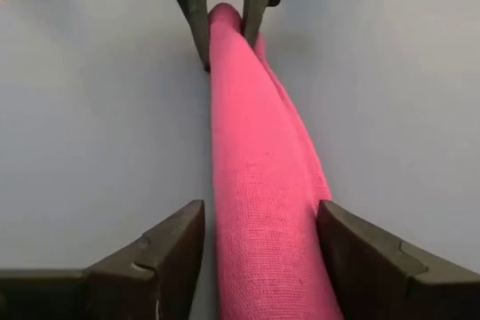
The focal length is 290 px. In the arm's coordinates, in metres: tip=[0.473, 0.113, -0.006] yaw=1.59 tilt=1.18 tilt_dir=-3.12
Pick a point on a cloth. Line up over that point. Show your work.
Cloth: at (268, 180)
Where the gripper would land: (263, 210)
Offset right in the image ≈ 0.002 m
Offset up in the image ≈ 0.011 m
Image right, in the arm's axes = (cos(yaw), sin(yaw)) = (cos(1.59), sin(1.59)) = (-0.019, 1.000)
Image up, in the arm's axes = (-sin(yaw), cos(yaw)) = (-1.000, -0.019)
Move = offset right × image right + offset up × image up = 0.002 × (-0.019, 1.000) + 0.011 × (-1.000, -0.019) = (-0.011, 0.002) m
New position = tip + move = (0.473, 0.113) + (-0.011, 0.002) = (0.462, 0.115) m
Distance to move = √((-0.011)² + 0.002²) = 0.011 m
Already lined up (within 0.02 m)? 0.011 < 0.02, so yes
